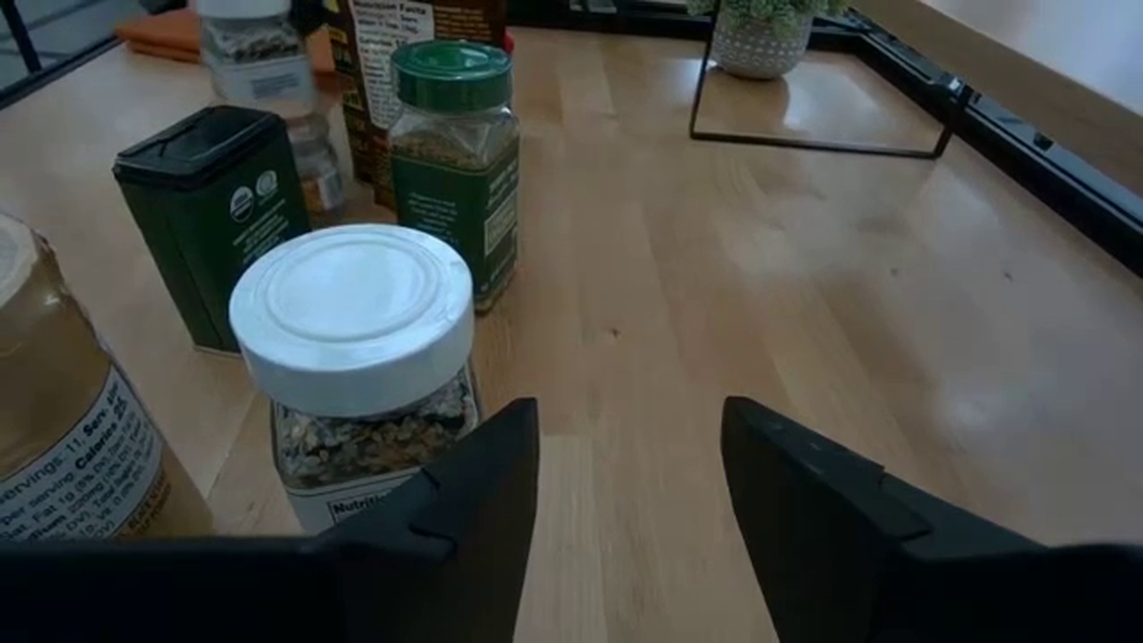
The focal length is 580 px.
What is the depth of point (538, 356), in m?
0.253
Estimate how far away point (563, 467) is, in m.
0.212
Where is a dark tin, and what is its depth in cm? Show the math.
Location: (202, 213)
Opposite edges: (154, 262), (300, 191)
Size in the image = √((300 - 154)² + (262 - 191)²) = 162 px
Actual size ≈ 6.0 cm
Depth = focal length · actual size / size in the image = 580 · 6.0 / 162 = 21.5 cm
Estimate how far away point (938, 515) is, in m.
0.063
